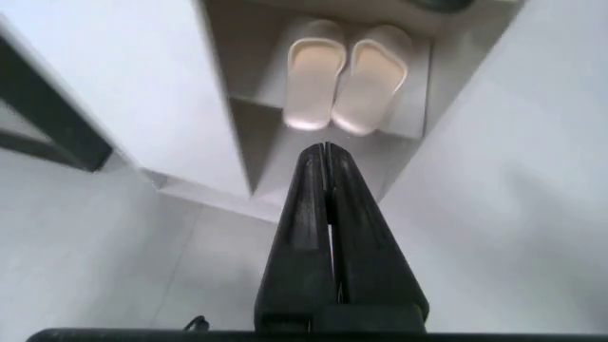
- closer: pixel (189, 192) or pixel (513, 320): pixel (513, 320)
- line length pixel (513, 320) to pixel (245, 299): 57.1 cm
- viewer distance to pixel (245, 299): 69.9 cm
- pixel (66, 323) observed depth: 69.0 cm
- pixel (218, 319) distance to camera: 67.9 cm
